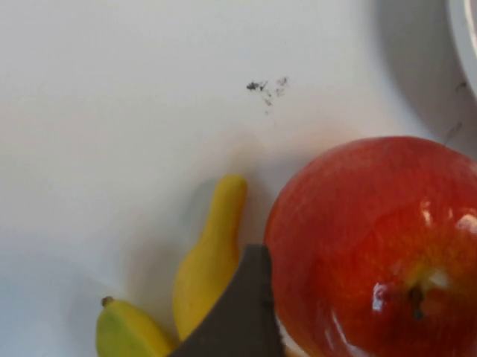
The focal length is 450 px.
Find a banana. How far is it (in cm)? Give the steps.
Pixel: (204, 274)
Endpoints: (178, 333), (246, 182)
Apparent span = sqrt((246 - 178)^2 + (333 - 182)^2) = 166 px
Real span ≈ 6.8 cm
Depth = focal length * real span / apparent span = 450 * 6.8 / 166 = 18.4 cm
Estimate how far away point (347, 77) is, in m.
0.183
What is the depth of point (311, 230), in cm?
11.8
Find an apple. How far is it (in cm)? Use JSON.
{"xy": [371, 230], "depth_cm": 11.0}
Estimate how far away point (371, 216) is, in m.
0.111
